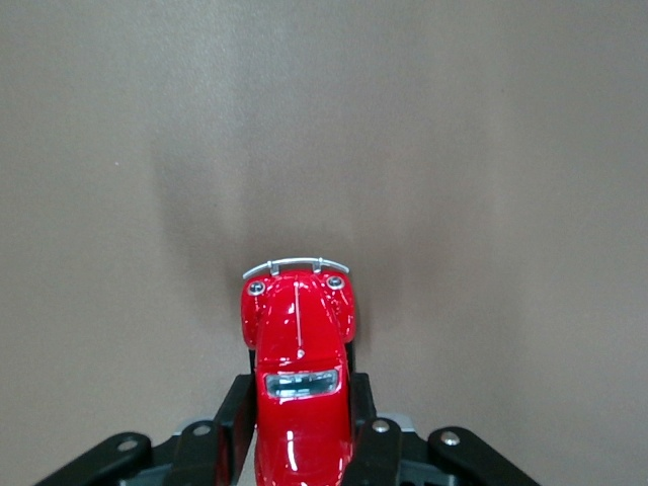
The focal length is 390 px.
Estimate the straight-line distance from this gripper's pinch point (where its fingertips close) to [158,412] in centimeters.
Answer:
6.7

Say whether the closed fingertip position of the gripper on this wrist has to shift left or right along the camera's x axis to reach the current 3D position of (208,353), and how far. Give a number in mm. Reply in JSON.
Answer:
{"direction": "left", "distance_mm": 42}

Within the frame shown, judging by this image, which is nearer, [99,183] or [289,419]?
[289,419]

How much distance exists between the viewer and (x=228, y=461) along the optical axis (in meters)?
0.121

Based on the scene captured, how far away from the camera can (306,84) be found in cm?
15.8

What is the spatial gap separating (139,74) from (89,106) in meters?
0.024

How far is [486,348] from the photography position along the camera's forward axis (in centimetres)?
17.7

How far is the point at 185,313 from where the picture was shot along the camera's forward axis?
0.553 ft

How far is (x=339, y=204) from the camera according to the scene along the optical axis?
0.543 feet

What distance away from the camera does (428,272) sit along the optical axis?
17.1 cm

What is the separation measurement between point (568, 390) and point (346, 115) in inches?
6.36

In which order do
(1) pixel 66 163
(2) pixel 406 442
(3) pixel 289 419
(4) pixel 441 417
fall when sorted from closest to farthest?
(2) pixel 406 442 → (3) pixel 289 419 → (1) pixel 66 163 → (4) pixel 441 417

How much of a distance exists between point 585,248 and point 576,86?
0.229ft

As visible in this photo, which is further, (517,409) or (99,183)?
(517,409)

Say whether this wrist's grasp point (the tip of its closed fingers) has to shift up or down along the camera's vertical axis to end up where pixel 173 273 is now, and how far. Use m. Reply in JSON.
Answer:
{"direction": "up", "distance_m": 0.051}

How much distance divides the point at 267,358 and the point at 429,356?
77 millimetres

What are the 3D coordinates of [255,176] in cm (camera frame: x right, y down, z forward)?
(-3.0, -2.9, 16.2)

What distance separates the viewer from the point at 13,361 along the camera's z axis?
16.8 cm

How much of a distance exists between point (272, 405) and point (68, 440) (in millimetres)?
107

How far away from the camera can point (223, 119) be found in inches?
6.25

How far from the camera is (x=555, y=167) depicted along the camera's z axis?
0.168 m

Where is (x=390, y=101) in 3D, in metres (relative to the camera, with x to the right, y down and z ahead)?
(0.026, -0.060, 0.161)

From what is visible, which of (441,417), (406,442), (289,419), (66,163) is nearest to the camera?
(406,442)

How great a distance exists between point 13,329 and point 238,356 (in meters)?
0.096

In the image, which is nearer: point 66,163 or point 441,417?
point 66,163

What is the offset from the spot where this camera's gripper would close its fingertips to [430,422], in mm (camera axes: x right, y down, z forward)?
(58, 19, 17)

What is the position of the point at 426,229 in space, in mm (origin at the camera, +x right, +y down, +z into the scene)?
(43, -8, 169)
